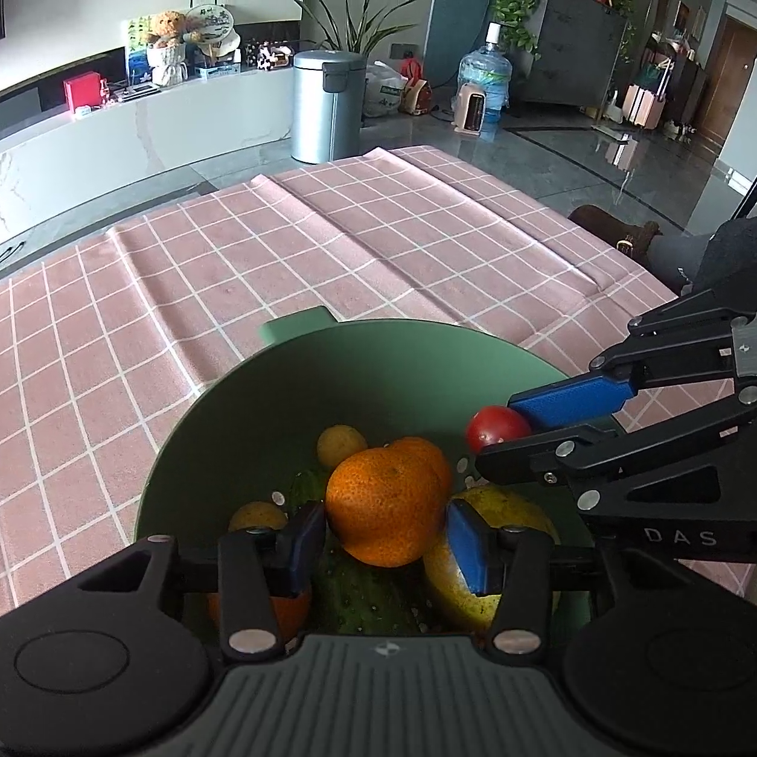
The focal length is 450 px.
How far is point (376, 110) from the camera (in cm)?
175.1
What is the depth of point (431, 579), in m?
0.168
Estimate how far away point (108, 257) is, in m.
0.335
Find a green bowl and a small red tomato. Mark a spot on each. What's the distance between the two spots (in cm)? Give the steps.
Green bowl: pixel (384, 375), depth ≈ 21.0 cm
Small red tomato: pixel (496, 426), depth ≈ 17.6 cm
Difference in the image plane ≈ 5.0 cm
Depth difference = 21.0 - 17.6 = 3.4 cm
Straight-line distance = √(difference in the image plane² + depth difference²) = √(5.0² + 3.4²) = 6.0 cm
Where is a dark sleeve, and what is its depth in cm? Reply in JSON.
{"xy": [747, 242], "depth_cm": 36.7}
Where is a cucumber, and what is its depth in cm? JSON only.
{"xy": [366, 592], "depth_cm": 15.5}
